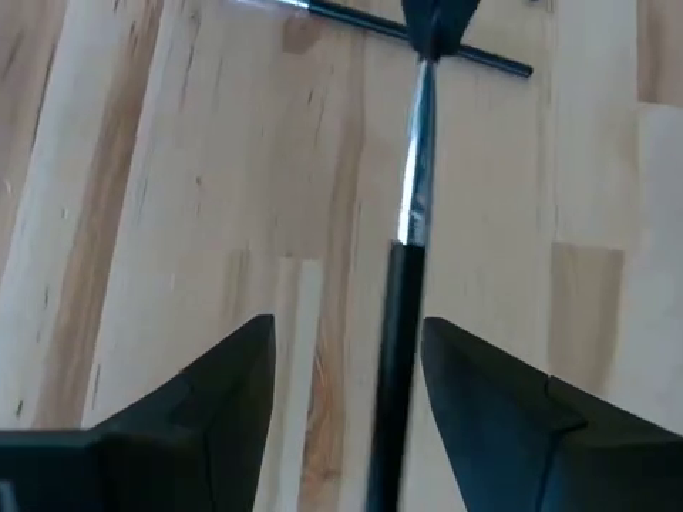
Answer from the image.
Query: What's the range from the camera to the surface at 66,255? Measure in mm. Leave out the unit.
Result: 185
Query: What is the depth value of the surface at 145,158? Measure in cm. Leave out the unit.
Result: 19.6
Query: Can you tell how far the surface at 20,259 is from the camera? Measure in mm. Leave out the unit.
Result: 184
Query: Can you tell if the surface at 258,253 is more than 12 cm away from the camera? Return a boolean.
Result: True
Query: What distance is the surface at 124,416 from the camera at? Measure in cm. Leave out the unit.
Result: 5.9
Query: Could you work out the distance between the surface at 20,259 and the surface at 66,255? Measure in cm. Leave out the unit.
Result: 1.9
